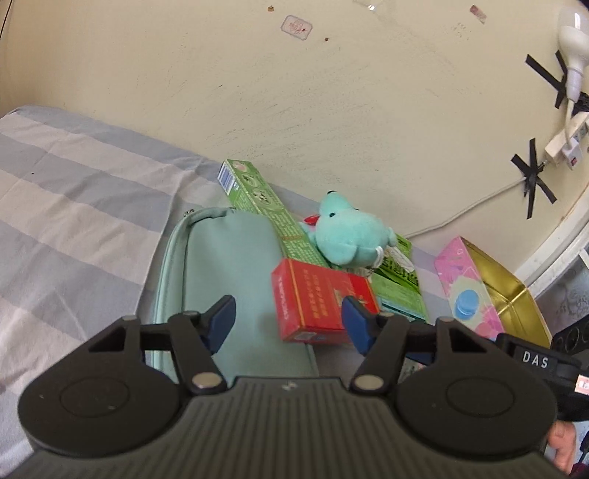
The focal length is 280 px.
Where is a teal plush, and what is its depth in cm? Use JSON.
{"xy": [346, 236], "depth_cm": 23.4}
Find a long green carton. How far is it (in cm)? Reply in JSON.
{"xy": [265, 199], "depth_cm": 29.7}
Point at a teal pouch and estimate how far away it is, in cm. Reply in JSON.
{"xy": [228, 273], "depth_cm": 20.8}
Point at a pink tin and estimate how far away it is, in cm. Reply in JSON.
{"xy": [455, 265], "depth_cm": 39.4}
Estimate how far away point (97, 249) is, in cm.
18.9
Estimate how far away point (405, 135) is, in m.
0.35
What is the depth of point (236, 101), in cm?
32.3
